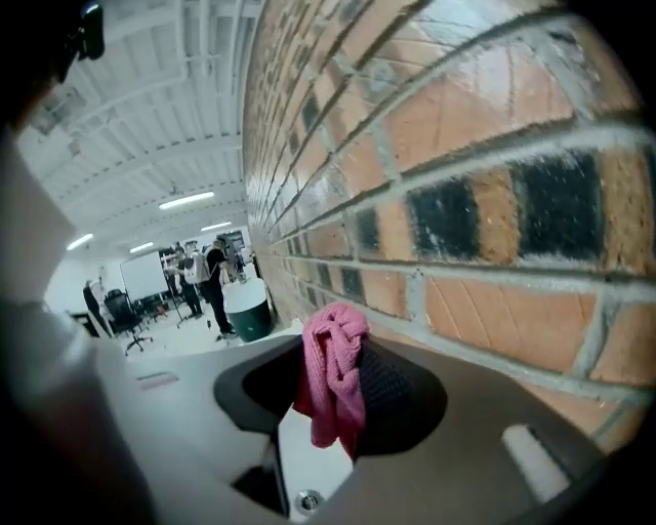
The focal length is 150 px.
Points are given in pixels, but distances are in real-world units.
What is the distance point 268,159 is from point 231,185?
353.8 cm

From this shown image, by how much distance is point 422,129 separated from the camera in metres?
0.07

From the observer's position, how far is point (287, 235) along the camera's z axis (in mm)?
416

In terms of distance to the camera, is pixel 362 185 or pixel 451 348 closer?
pixel 451 348

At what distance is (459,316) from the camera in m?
0.08

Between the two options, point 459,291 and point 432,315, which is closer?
point 459,291

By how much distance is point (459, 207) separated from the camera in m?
0.07

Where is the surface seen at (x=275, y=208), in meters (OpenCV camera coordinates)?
(-0.180, -0.164, 0.479)

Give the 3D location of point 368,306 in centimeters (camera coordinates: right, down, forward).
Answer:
(4.5, 5.6, 17.4)

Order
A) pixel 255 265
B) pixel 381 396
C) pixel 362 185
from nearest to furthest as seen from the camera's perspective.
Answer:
pixel 381 396 < pixel 362 185 < pixel 255 265

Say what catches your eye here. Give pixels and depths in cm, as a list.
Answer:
- bunched pink knitted cloth (334, 369): 8.1 cm

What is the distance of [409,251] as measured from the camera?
11.0 cm

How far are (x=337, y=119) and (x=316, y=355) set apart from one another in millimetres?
208

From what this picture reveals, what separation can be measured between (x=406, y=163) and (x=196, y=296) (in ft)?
12.94

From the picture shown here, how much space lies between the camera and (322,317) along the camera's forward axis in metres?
0.10

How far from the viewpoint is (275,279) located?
1018mm

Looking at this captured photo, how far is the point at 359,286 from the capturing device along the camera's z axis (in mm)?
180

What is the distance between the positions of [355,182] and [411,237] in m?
0.08
